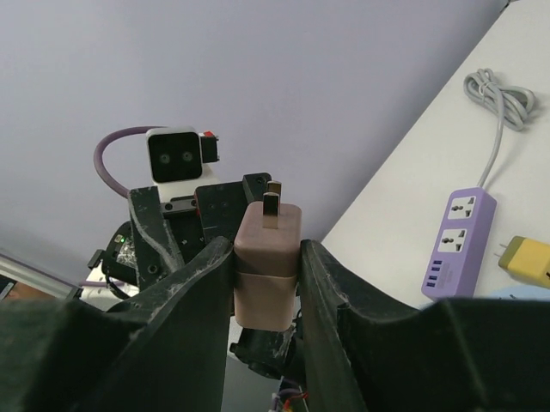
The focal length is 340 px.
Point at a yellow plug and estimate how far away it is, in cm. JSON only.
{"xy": [526, 257], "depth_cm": 34.8}
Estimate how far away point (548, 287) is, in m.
0.337
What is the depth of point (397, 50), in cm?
70.1
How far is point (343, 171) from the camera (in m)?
0.764
